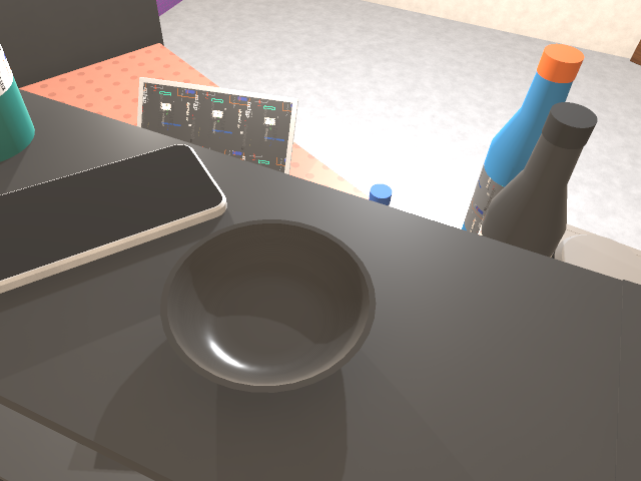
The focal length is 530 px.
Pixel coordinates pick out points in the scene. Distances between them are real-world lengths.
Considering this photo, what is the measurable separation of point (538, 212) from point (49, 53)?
1.261 m

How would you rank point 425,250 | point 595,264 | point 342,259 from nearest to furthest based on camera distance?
point 342,259 → point 425,250 → point 595,264

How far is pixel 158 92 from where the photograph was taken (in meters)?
1.015

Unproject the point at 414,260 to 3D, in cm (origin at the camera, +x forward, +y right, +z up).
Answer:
(30.1, 5.3, -1.1)

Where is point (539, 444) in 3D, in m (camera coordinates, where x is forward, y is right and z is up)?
(0.231, 0.095, -0.088)

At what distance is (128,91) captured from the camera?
4.194 feet

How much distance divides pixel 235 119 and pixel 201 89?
8.4 centimetres

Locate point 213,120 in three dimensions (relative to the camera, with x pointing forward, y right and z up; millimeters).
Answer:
(1014, -202, 227)

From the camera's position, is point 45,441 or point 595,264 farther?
point 45,441

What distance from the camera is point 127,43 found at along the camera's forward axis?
1.386 meters

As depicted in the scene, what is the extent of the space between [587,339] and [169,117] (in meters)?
0.909

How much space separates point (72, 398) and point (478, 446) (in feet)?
0.584

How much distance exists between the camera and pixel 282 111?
3.268 feet

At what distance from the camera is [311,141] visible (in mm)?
2739

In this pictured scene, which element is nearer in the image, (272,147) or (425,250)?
(425,250)

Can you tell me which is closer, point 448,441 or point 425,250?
point 448,441

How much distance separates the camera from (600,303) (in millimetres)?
286

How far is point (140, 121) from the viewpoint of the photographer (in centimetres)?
103.1

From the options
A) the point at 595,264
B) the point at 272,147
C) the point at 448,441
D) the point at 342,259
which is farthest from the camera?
the point at 272,147

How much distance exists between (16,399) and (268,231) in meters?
0.138

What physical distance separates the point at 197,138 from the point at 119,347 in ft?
2.696

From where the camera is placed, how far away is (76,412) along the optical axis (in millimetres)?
231

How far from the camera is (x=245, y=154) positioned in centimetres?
102.2
